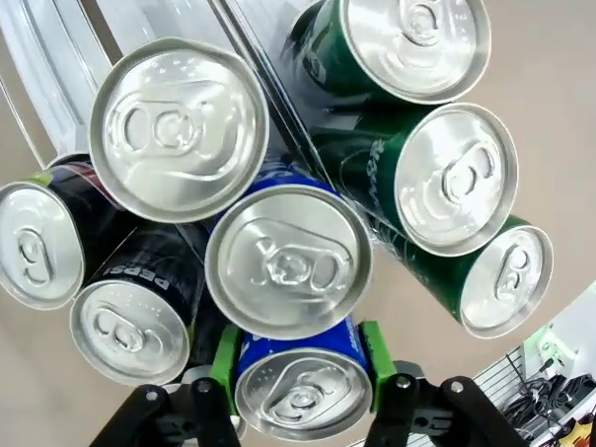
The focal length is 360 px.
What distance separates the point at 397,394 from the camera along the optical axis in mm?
96

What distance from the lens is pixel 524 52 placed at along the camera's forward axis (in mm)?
238

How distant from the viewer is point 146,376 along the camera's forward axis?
0.131 meters

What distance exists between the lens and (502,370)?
21.76 inches

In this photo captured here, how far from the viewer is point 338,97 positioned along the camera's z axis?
0.139 meters

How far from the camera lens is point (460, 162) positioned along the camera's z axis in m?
0.104

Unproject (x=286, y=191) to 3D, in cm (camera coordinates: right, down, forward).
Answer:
(-0.3, -0.9, 10.2)

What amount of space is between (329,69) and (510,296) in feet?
0.382

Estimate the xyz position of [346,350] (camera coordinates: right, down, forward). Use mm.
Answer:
(16, 42, 112)

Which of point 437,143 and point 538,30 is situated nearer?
point 437,143

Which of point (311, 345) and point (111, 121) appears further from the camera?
point (311, 345)

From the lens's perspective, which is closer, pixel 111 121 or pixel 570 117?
pixel 111 121

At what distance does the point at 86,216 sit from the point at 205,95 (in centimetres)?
7.3

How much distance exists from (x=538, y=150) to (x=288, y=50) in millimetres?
239

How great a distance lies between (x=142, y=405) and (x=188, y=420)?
15 mm

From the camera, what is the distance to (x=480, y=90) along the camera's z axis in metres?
0.243

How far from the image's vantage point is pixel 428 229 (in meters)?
0.110
